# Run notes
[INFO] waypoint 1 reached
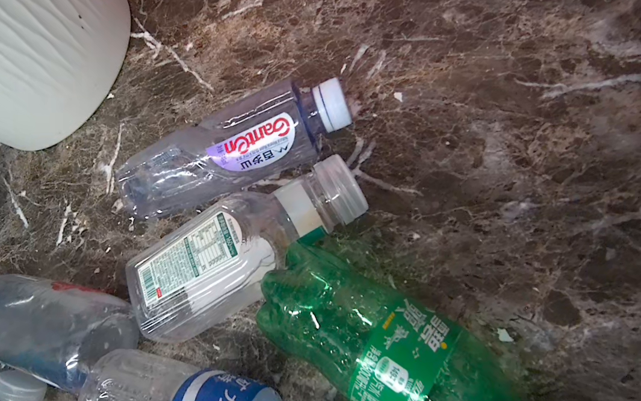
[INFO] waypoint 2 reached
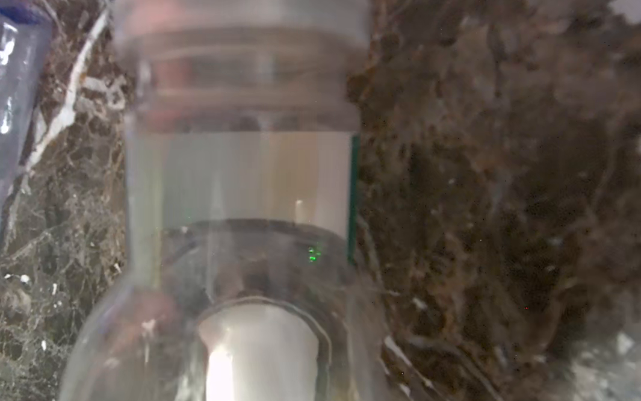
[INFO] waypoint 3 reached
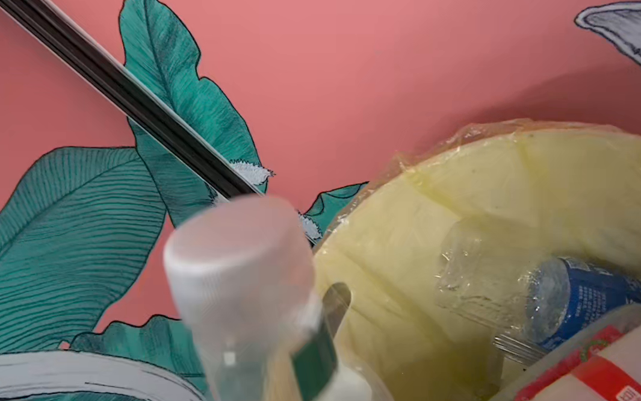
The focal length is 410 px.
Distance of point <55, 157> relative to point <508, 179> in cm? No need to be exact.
49
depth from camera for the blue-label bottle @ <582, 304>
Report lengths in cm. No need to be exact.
30
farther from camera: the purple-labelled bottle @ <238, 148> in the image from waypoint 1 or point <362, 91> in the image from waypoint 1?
point <362, 91> in the image from waypoint 1
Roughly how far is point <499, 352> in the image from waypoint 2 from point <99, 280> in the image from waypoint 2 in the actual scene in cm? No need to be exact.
13
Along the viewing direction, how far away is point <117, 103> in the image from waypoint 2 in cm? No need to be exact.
13
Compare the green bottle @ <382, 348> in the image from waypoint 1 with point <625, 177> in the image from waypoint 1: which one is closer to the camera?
green bottle @ <382, 348> in the image from waypoint 1
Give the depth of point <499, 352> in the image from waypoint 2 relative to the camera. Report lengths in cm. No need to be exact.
10
